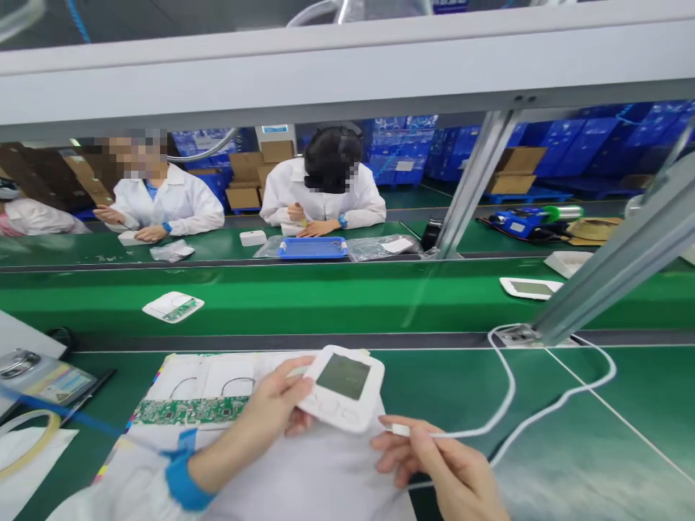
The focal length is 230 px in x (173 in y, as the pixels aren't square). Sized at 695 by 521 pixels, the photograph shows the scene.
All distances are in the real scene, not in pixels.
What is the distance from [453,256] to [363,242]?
26.8 cm

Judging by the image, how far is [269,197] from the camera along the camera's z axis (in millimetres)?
907

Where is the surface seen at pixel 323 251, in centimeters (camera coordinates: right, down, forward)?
(-8.1, -3.8, 73.8)

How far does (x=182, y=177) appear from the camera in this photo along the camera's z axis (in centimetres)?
88.7

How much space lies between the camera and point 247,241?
796 mm

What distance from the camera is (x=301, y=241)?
0.80 meters

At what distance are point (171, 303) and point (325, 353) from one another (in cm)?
41.9

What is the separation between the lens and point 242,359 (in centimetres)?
36.6

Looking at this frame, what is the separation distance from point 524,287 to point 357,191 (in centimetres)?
68.2

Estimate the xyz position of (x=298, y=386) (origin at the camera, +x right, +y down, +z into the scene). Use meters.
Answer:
(-0.061, 0.204, 0.275)

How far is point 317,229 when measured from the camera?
2.929 feet

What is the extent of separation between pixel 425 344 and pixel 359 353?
0.17 m

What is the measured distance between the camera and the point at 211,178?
295.1 centimetres

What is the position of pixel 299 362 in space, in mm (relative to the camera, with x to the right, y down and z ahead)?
(-68, 187, 310)

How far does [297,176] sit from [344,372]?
89.9cm

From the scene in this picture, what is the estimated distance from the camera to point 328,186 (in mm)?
708

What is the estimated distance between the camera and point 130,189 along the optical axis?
2.804 feet
